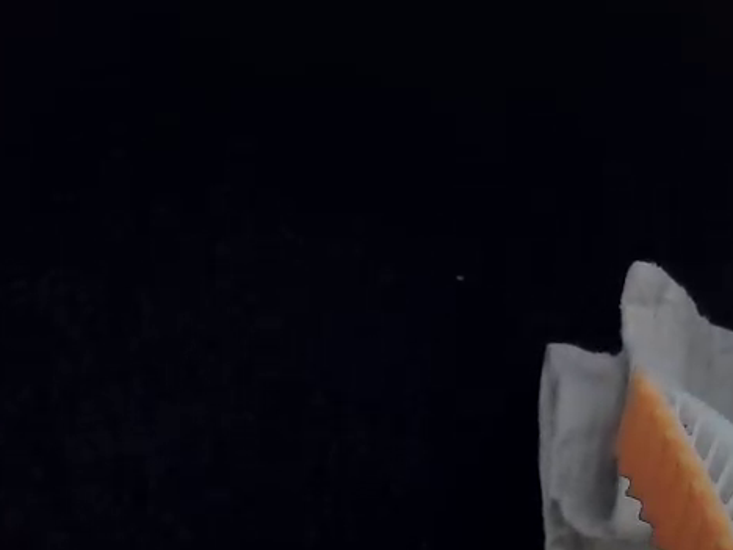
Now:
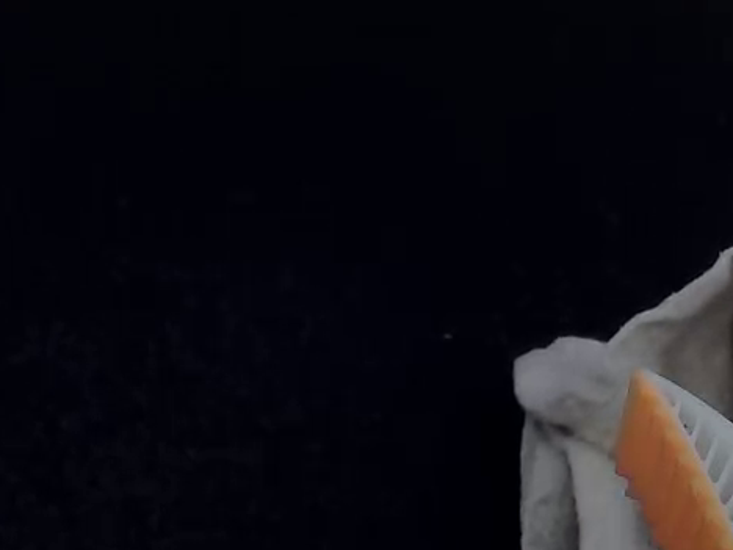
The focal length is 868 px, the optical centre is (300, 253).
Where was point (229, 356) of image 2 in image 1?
[232, 313]
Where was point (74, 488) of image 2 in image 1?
[68, 456]
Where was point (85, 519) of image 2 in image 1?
[80, 490]
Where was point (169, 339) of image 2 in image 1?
[168, 295]
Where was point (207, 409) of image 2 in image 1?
[209, 370]
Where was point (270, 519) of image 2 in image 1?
[276, 488]
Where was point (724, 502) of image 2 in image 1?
on the gripper
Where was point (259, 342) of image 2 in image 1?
[263, 298]
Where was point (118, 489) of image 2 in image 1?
[115, 457]
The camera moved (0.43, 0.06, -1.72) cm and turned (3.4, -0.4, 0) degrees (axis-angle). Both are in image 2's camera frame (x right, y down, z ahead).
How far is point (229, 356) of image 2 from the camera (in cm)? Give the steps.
Same point in image 1: (232, 313)
Lens distortion: small
With the camera's turn undone = (232, 313) rotated by (-3.4, 0.4, 0) degrees = (238, 365)
Parallax in x = 238 - 229 = 9 px, too small to triangulate
Depth ≈ 30.7 cm
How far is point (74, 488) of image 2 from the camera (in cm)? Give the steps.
Same point in image 1: (68, 456)
Lens distortion: too large to triangulate
Depth ≈ 27.1 cm
